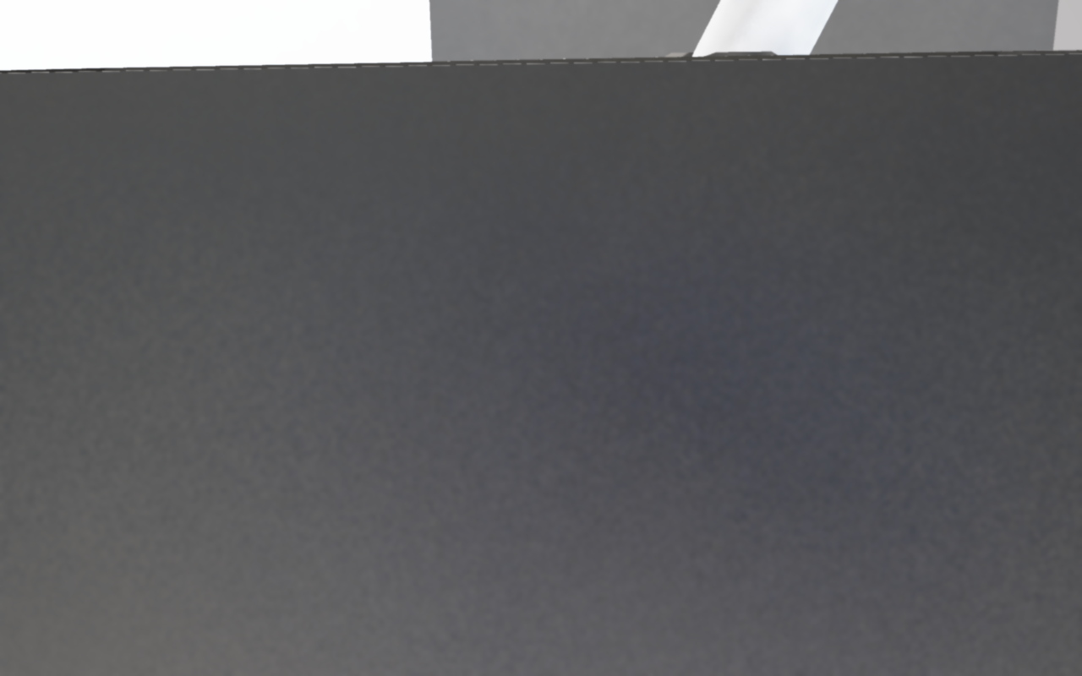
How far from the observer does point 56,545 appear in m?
0.16

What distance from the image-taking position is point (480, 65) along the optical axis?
138 millimetres

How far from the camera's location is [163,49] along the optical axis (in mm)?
2244

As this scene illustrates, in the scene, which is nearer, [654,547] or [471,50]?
[654,547]

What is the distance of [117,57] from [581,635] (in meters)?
2.32

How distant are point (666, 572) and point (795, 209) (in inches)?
2.29

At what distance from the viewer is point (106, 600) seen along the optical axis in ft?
0.55

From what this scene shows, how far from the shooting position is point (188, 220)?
14.8 centimetres

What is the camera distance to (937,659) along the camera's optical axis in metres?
0.15

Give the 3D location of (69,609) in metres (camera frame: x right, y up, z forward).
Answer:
(-0.078, -0.045, 0.168)

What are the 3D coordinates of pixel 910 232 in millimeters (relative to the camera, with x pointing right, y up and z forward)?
(50, 14, 138)

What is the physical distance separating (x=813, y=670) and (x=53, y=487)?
123 mm

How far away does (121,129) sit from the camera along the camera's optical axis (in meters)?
0.14

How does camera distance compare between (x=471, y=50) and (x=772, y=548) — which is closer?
(x=772, y=548)

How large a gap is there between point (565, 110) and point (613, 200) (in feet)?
0.05

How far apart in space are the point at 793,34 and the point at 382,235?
51.0cm

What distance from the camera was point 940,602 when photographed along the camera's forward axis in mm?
153

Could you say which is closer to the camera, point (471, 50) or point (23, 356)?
point (23, 356)

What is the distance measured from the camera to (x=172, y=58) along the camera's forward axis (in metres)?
2.26

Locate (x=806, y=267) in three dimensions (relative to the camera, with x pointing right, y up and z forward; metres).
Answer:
(0.037, 0.010, 0.141)
